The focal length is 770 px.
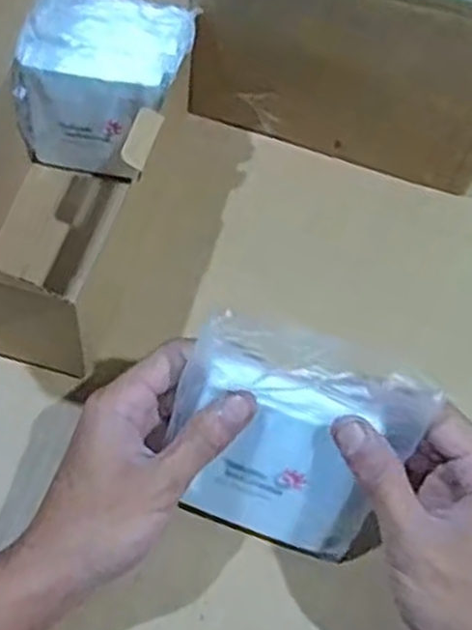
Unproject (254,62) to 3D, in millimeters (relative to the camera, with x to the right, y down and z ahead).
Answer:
(10, -159, 490)

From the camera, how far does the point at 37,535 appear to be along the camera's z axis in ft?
1.144

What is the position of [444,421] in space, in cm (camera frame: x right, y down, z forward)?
(9.2, 4.8, 36.4)

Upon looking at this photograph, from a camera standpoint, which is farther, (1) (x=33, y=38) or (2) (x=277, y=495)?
(1) (x=33, y=38)

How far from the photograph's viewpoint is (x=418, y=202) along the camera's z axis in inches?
21.66

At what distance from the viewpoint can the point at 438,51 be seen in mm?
437

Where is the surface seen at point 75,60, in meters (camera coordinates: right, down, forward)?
(-0.094, -0.148, 0.438)

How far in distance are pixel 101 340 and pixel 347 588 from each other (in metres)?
0.196

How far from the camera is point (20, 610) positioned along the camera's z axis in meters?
0.334

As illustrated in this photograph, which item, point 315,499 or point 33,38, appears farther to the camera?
point 33,38

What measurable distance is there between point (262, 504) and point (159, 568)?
65mm

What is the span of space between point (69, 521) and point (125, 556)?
30mm

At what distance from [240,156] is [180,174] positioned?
46 mm

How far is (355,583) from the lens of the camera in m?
0.416

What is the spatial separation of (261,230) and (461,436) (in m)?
0.213

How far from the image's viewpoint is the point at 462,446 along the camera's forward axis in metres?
0.360

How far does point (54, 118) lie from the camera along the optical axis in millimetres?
479

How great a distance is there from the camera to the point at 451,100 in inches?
18.45

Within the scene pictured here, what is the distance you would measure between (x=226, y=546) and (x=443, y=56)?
0.292 m

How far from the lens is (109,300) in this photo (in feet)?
1.574
